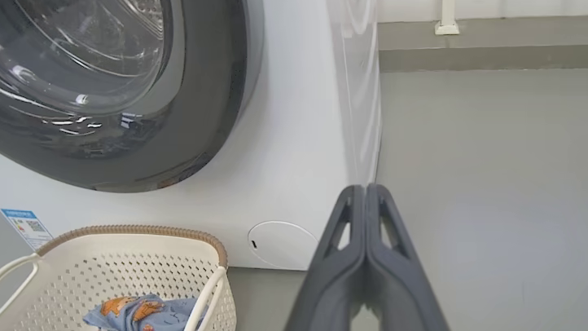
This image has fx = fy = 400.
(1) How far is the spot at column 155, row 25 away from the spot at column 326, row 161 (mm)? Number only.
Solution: 238
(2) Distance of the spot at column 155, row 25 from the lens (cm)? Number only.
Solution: 44.6
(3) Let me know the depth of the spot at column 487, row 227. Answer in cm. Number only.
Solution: 61.7
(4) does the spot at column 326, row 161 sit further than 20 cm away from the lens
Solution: yes
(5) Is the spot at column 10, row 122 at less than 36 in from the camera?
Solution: yes
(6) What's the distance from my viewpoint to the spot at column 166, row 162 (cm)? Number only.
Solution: 45.7
